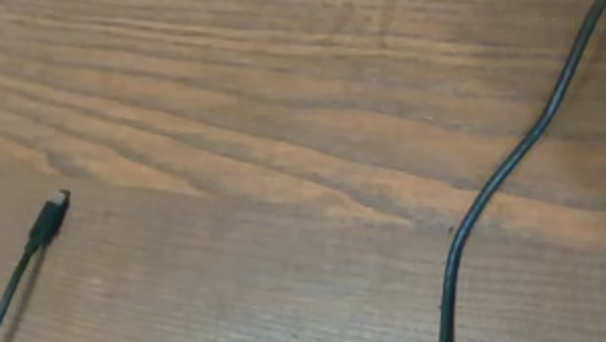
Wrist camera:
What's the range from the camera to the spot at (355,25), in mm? The camera is 326 mm from the spot at (355,25).
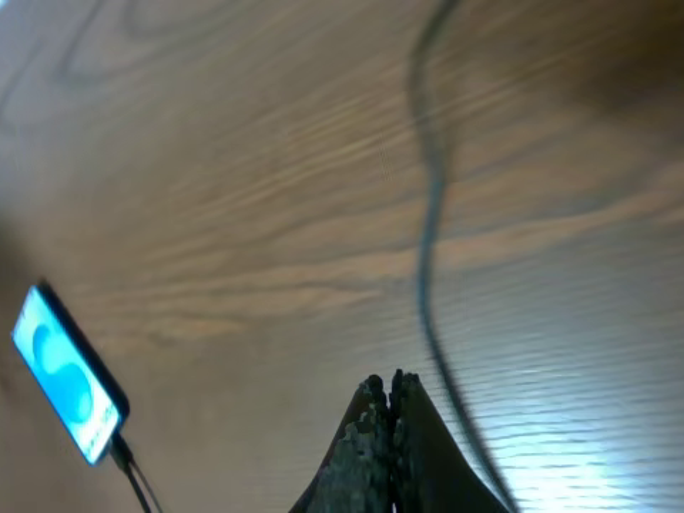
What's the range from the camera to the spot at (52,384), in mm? The camera is 430 mm from the spot at (52,384).
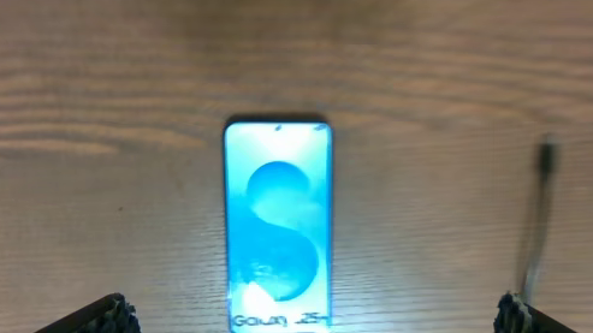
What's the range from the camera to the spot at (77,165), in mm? The camera is 275 mm from the spot at (77,165).
